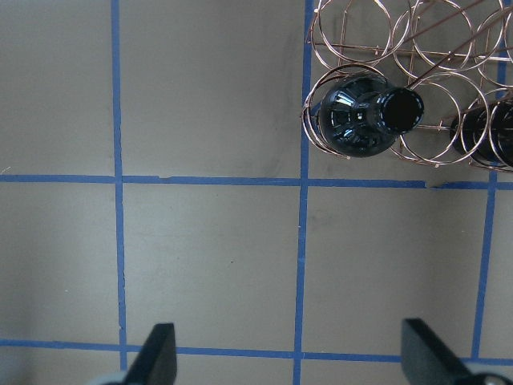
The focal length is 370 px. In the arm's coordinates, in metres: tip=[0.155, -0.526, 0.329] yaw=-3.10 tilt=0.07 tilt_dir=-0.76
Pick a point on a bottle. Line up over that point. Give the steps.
Bottle: at (364, 112)
Going straight down, the gripper lands at: (280, 220)
Gap right in the image ≈ 0.062 m
Gap up in the image ≈ 0.108 m
Image right, in the arm's axes = (cos(yaw), sin(yaw)) = (cos(-3.10), sin(-3.10)) = (-0.999, -0.042)
Image up, in the arm's axes = (-sin(yaw), cos(yaw)) = (0.042, -0.999)
Move = gap right · image right + gap up · image up = 0.062 · (-0.999, -0.042) + 0.108 · (0.042, -0.999) = (-0.057, -0.110) m
Target = tip + move = (0.155, -0.526) + (-0.057, -0.110) = (0.098, -0.636) m
Length of the move = √((-0.057)² + (-0.110)²) = 0.124 m
Lined up to begin with (within 0.02 m)? 0.124 ≥ 0.02, so no
